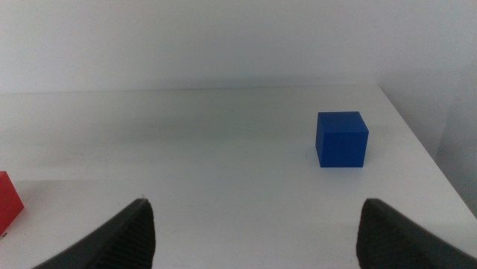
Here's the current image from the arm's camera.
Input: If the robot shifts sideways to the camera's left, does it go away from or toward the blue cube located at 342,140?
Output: Away from.
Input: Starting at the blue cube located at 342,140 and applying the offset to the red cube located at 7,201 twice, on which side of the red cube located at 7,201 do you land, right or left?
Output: Left.
